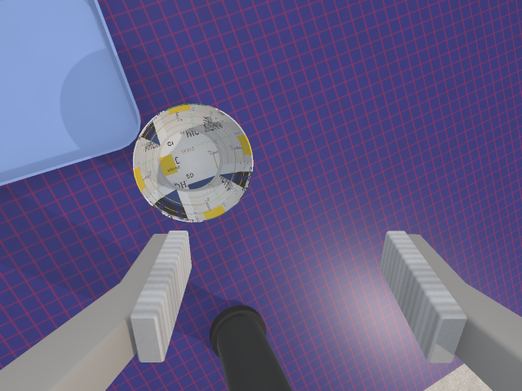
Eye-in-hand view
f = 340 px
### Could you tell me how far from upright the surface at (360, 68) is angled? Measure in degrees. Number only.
90

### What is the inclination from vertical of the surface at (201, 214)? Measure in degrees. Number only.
15

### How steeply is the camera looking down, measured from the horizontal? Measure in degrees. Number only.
70

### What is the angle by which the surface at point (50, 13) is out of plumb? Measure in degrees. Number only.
90

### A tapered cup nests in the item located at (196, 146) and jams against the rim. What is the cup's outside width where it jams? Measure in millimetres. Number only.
143

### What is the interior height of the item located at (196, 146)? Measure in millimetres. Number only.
71

